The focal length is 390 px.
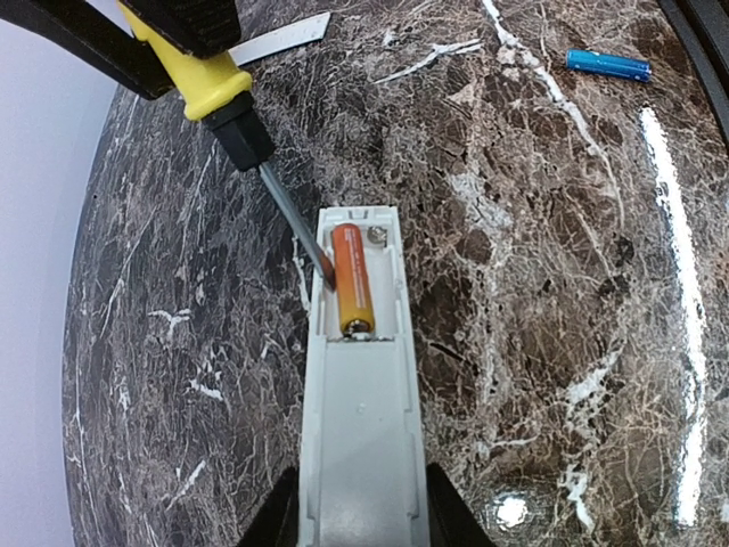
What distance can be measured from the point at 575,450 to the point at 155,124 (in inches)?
19.13

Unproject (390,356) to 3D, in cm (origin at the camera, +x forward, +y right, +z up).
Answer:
(10.0, 0.9, -2.1)

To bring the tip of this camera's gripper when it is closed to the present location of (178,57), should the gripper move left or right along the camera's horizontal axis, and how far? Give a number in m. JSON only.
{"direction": "left", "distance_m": 0.042}

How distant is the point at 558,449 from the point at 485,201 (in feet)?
0.377

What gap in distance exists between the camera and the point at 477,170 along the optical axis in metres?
0.177

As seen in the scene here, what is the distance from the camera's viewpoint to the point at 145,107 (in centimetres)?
43.2

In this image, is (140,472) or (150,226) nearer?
(140,472)

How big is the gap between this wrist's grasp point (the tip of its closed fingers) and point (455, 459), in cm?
8.3

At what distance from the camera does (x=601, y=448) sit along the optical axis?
0.410ft

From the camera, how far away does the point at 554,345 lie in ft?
0.476

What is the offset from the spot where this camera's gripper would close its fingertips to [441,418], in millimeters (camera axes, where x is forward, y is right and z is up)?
(73, 36, -11)

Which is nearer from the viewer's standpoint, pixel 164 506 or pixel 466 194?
pixel 466 194

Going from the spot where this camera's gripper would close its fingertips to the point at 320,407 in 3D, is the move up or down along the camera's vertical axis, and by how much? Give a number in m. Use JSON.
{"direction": "up", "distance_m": 0.022}

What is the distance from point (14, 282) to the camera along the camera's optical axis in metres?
0.425

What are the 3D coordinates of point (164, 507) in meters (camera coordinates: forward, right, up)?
(0.266, -0.162, -0.198)

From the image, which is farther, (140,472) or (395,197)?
(140,472)

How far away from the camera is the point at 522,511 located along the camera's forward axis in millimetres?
136

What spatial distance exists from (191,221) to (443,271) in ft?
0.715

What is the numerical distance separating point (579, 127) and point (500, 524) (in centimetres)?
18.3

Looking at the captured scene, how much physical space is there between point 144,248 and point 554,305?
0.349m

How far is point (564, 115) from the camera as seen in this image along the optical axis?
0.157 metres

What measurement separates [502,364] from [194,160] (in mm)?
300

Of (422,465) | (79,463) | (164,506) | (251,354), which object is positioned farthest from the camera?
(79,463)

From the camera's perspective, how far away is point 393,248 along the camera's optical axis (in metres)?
0.130

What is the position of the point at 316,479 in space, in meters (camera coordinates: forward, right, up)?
(0.079, -0.009, -0.045)

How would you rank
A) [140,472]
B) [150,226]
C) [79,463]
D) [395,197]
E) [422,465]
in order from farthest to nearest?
[79,463]
[150,226]
[140,472]
[395,197]
[422,465]

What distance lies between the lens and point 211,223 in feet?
0.932
